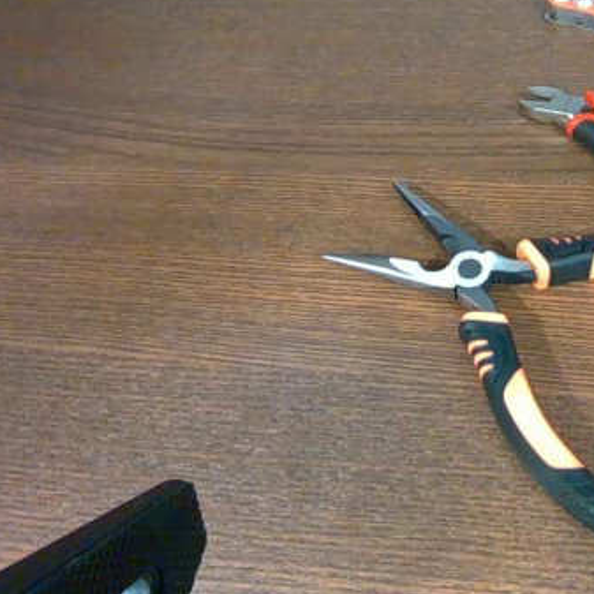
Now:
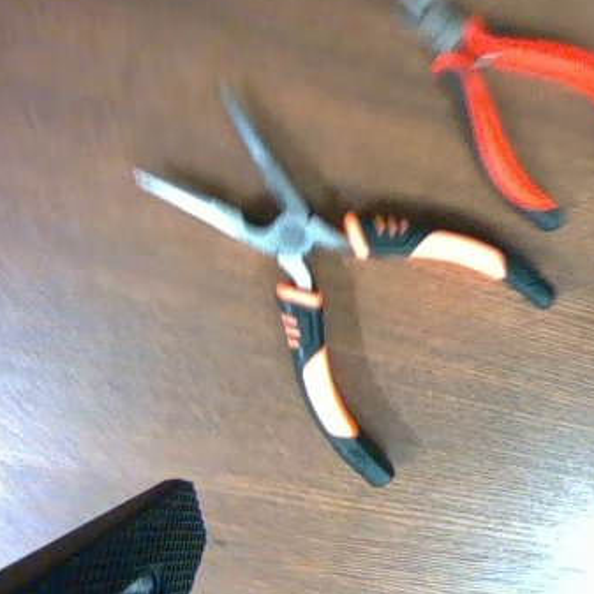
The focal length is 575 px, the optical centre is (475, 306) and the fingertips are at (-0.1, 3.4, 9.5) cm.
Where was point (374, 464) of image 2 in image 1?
out of view
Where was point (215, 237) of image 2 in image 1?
[395, 300]
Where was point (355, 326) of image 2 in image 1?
[551, 365]
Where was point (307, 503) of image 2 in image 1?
out of view
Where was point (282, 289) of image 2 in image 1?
[465, 315]
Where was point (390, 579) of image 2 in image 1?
out of view
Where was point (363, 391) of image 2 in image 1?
[579, 436]
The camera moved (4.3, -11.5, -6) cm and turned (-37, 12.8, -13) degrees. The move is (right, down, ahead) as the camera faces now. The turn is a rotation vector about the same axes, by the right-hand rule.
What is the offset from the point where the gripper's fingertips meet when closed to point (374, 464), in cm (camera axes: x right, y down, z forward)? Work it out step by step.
Match in image 1: out of view, so can't triangulate
Estimated depth ≈ 23.4 cm
Right of the camera = (x - centre x) × depth / focal length = (374 - 475) × 23.4 / 575 = -4.1 cm
Down from the camera = (y - centre y) × depth / focal length = (464 - 306) × 23.4 / 575 = 6.4 cm
From the fingertips = (right, down, depth) - fingertips = (-4.1, 6.4, 23.4) - (-0.1, 3.4, 9.5) = (-4.0, 3.0, 13.9) cm
Between the fingers? no
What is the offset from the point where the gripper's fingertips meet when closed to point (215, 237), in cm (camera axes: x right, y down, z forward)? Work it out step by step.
Match in image 1: (395, 300)
Lens distortion: small
Without the rotation = (395, 300) rotated by (37, -12.8, 13) degrees = (268, -199)
Parallax in y = -199 - 237 = -436 px
Pixels from centre = -199 - 306 = -505 px
Depth = (focal length × move down - pixels from centre × move ahead) / parallax = (575 × (-11.5) - (-505) × (-6)) / (-436) = (-6612.5 - 3030) / (-436) = -9642.5 / (-436) = 22.1 cm
Right of the camera = (x - centre x) × depth / focal length = (215 - 475) × 22.1 / 575 = -10.0 cm
Down from the camera = (y - centre y) × depth / focal length = (237 - 306) × 22.1 / 575 = -2.7 cm
From the fingertips = (right, down, depth) - fingertips = (-10.0, -2.7, 22.1) - (-0.1, 3.4, 9.5) = (-9.9, -6.1, 12.6) cm
Between the fingers? no
